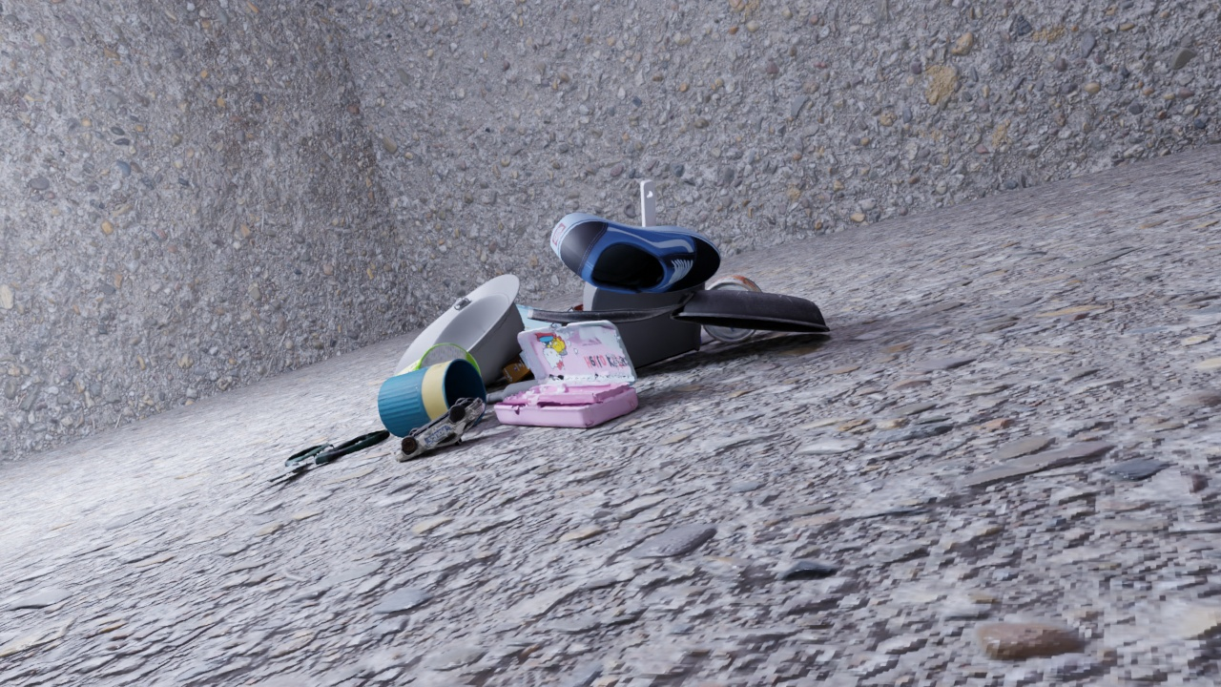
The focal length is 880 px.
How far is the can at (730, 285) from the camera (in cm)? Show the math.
Edges: (732, 274), (732, 343)
Physical size across the view ≈ 9.1 cm
Apparent size = 343 - 274 = 69 px
Depth = focal length * physical size / apparent size = 880 * 9.1 / 69 = 116.1 cm
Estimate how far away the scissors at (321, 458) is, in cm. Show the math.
Edges: (268, 481), (388, 431)
Physical size across the view ≈ 15.8 cm
Apparent size = sqrt((388 - 268)^2 + (481 - 431)^2) = 130 px
Depth = focal length * physical size / apparent size = 880 * 15.8 / 130 = 107.0 cm
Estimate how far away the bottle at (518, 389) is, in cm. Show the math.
Edges: (487, 403), (542, 380)
Physical size across the view ≈ 7.4 cm
Apparent size = sqrt((542 - 487)^2 + (403 - 380)^2) = 60 px
Depth = focal length * physical size / apparent size = 880 * 7.4 / 60 = 108.5 cm
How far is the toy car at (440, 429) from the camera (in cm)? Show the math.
Edges: (398, 461), (485, 403)
Physical size across the view ≈ 11.5 cm
Apparent size = sqrt((485 - 398)^2 + (461 - 403)^2) = 105 px
Depth = focal length * physical size / apparent size = 880 * 11.5 / 105 = 96.4 cm
